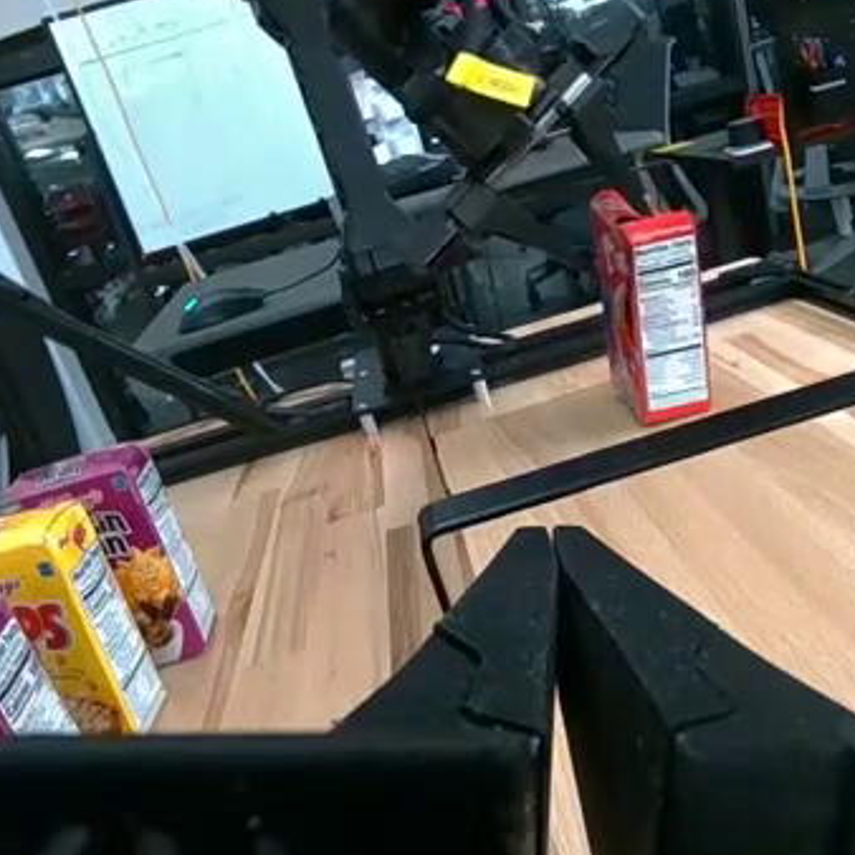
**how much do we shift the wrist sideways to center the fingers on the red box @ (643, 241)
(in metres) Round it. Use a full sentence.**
In the left-right direction, the red box @ (643, 241) is displaced from the claw by 0.08 metres to the right.

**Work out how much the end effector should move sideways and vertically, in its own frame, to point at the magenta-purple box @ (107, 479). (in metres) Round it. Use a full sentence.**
The sideways and vertical offset from the gripper's axis to the magenta-purple box @ (107, 479) is 0.21 metres to the left and 0.12 metres down.

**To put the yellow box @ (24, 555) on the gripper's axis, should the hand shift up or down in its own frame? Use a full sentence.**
In the gripper's own frame, pointing straight at the yellow box @ (24, 555) requires the gripper to move down.

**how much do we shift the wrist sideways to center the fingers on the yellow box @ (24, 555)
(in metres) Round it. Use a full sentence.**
In the left-right direction, the yellow box @ (24, 555) is displaced from the claw by 0.21 metres to the left.

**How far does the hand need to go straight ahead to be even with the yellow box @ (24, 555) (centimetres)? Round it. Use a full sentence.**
The forward distance from the fingertips along the tool axis to the yellow box @ (24, 555) is 22 centimetres.

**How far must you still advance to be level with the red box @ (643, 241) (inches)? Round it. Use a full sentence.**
The red box @ (643, 241) lies ahead of the gripper tips, along the gripper axis, by 14 inches.

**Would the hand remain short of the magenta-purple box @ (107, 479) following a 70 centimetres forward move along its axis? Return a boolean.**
False

